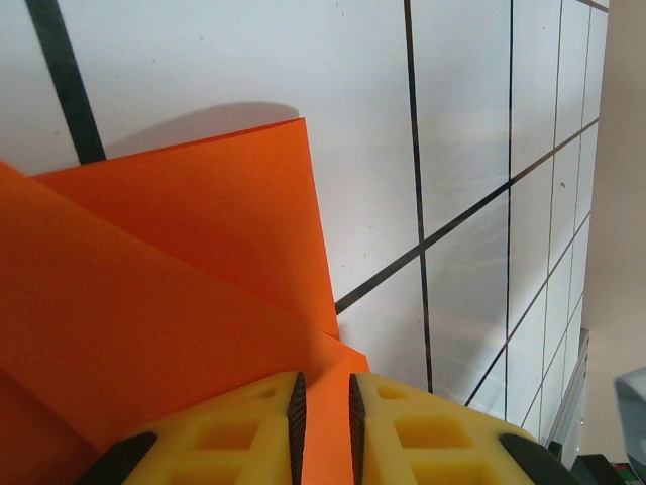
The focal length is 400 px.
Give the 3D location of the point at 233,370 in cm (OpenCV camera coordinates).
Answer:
(-1.8, 2.6, 8.3)

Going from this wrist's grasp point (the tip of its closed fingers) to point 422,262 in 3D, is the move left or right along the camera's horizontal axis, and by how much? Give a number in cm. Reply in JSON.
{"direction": "right", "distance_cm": 3.6}

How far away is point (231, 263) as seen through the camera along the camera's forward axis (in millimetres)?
81

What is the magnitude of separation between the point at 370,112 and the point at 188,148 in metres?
0.060

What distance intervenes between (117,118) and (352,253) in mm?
70

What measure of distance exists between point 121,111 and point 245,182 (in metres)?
0.026

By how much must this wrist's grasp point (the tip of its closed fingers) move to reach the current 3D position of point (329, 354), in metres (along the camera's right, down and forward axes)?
(0.001, -0.006, 0.010)

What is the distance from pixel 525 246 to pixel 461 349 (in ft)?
0.338

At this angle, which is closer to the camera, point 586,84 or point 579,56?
point 579,56

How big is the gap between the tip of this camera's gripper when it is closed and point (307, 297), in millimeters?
22

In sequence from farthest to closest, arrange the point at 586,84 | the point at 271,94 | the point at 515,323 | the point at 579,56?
the point at 586,84, the point at 579,56, the point at 515,323, the point at 271,94

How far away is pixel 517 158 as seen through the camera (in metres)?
0.219

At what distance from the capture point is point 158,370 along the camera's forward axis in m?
0.072

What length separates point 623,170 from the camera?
47.9 centimetres

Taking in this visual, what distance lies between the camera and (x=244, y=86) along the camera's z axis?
0.262ft

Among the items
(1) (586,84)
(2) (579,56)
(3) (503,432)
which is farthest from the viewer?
(1) (586,84)

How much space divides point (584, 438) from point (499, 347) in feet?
1.829

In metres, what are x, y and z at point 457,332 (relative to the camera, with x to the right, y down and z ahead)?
(0.063, 0.040, 0.182)

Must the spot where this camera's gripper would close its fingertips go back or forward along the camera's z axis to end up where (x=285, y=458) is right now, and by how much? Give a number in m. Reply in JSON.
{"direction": "back", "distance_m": 0.031}

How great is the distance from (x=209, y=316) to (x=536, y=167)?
0.245 metres

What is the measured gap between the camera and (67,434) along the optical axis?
6.2cm

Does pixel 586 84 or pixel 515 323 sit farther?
pixel 586 84

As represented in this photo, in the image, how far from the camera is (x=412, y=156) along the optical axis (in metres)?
0.133

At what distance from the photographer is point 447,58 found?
0.471 ft

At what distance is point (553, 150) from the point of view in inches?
11.10

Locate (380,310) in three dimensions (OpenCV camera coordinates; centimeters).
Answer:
(1.9, 2.1, 12.9)
